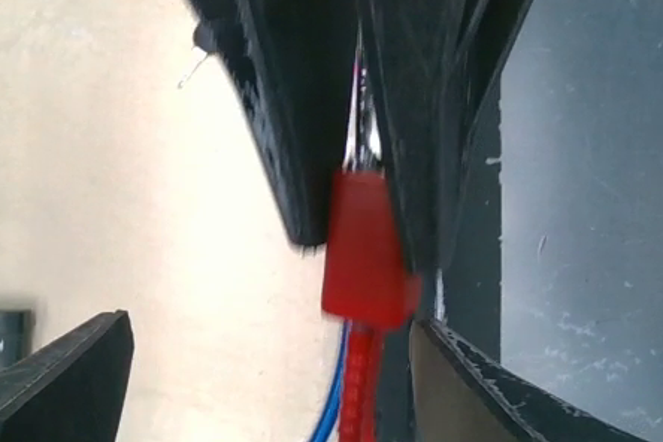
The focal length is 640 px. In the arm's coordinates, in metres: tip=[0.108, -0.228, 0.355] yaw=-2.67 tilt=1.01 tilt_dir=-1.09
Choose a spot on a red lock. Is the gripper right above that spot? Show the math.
Red lock: at (365, 266)
Where the gripper would land: (286, 331)
Error right in the picture: about 0.018 m
Error up in the picture: about 0.012 m
Picture right, in the arm's axes = (cos(yaw), sin(yaw)) = (cos(-2.67), sin(-2.67)) = (-0.891, -0.454)
Picture up, in the arm's axes = (-sin(yaw), cos(yaw)) = (0.454, -0.891)
Move = error right * picture right + error up * picture up = 0.018 * (-0.891, -0.454) + 0.012 * (0.454, -0.891) = (-0.011, -0.019) m
Target = tip + move = (0.108, -0.228) + (-0.011, -0.019) = (0.097, -0.247) m
Length of the move = sqrt((-0.011)^2 + (-0.019)^2) = 0.022 m
Lined up (within 0.02 m)? 0.022 >= 0.02, so no
